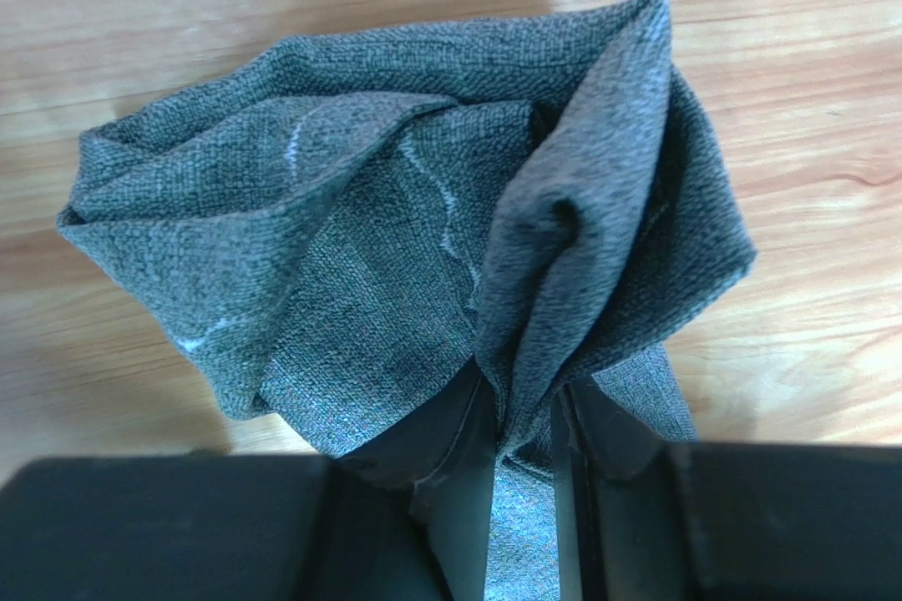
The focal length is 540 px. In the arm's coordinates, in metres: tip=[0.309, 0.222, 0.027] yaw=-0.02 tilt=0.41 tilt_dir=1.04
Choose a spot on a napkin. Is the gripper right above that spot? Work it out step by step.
Napkin: pixel (372, 250)
Spot straight below the gripper: (513, 336)
Gap right in the image ≈ -0.035 m
Gap up in the image ≈ 0.037 m
Image right, in the arm's axes = (cos(yaw), sin(yaw)) = (cos(-0.02), sin(-0.02)) = (1.000, -0.020)
Image up, in the arm's axes = (-sin(yaw), cos(yaw)) = (0.020, 1.000)
Move = gap right × image right + gap up × image up = -0.035 × (1.000, -0.020) + 0.037 × (0.020, 1.000) = (-0.034, 0.038) m
Target = tip + move = (0.309, 0.222) + (-0.034, 0.038) = (0.275, 0.260) m
Distance to move = √((-0.034)² + 0.038²) = 0.051 m
Lined up (within 0.02 m)? 0.051 ≥ 0.02, so no
